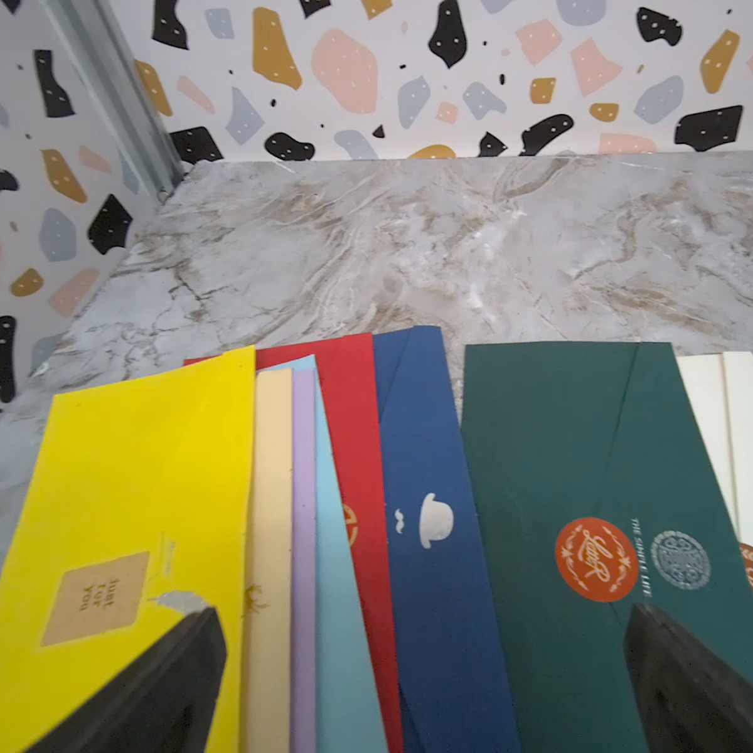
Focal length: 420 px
> left or right: which way does the red paper envelope @ <346, 354> go to reach the orange round seal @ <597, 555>?
[A] left
[B] right
B
> Toward the navy envelope @ <454, 691>: does the red paper envelope @ <346, 354> go closer to the camera or farther from the camera?
[A] farther
[B] closer
B
> If the dark green envelope @ <580, 430> stays put, which way does the navy envelope @ <454, 691> go to reach it, right or left?
[A] right
[B] left
A
> In this gripper camera view, is the orange round seal too wide to fit between fingers that open to 20 millimeters?
[A] Yes
[B] No
A
> The orange round seal doesn't move. Which direction in the frame, up or down, does the red paper envelope @ <346, 354> have to travel to reach it?
[A] up
[B] down
B
